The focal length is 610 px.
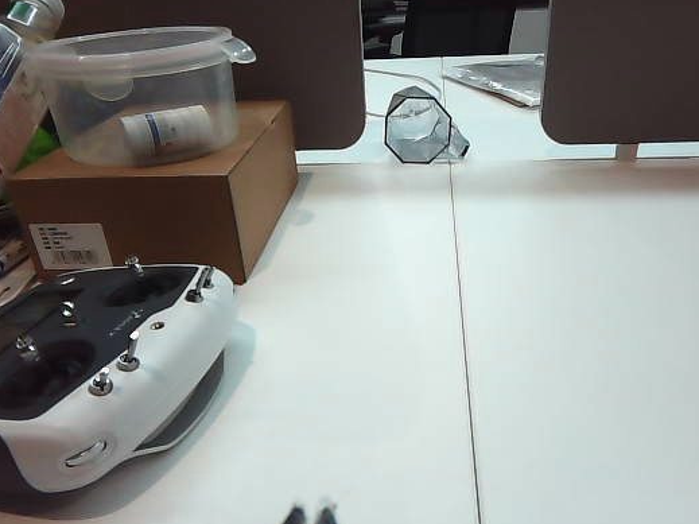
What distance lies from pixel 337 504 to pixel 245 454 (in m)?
0.06

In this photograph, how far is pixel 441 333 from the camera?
1.379 feet

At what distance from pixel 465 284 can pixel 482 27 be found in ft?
7.28

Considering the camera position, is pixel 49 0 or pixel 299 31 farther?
pixel 299 31

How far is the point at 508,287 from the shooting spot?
0.47m

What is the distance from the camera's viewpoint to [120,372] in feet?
1.01

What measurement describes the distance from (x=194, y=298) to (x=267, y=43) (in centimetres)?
38.9

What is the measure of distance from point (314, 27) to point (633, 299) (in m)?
0.43

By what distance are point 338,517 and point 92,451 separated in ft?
0.39

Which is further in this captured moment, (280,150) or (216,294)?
(280,150)

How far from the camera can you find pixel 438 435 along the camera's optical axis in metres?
0.33

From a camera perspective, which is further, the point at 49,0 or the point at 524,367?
the point at 49,0

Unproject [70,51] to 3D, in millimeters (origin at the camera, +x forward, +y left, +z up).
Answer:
(495, 217, 163)

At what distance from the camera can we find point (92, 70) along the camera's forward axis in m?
0.46

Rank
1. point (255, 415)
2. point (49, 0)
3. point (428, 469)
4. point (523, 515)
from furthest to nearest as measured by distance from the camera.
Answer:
point (49, 0) > point (255, 415) > point (428, 469) > point (523, 515)

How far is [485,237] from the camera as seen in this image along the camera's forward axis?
0.55 meters

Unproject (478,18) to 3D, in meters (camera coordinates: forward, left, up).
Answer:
(2.427, -0.507, 0.953)

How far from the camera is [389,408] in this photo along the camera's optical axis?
35.5 centimetres

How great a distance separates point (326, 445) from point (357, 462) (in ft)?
0.07

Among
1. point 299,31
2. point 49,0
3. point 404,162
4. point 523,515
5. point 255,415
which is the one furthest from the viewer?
point 404,162

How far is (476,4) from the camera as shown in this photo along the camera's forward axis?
240.8cm

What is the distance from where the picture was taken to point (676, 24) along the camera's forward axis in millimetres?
619

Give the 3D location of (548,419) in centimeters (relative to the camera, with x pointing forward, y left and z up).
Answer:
(33.7, -11.2, -8.9)
